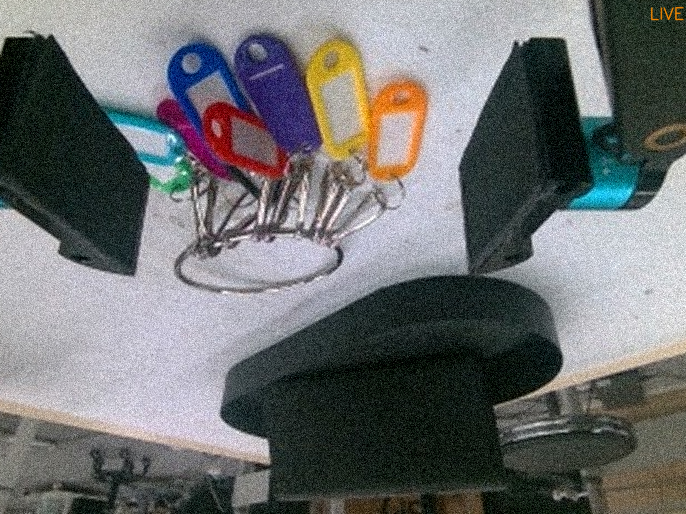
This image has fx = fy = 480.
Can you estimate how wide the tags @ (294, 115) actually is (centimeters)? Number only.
2.0
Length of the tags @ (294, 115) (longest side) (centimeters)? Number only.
4.8
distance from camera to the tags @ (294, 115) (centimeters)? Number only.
18.3
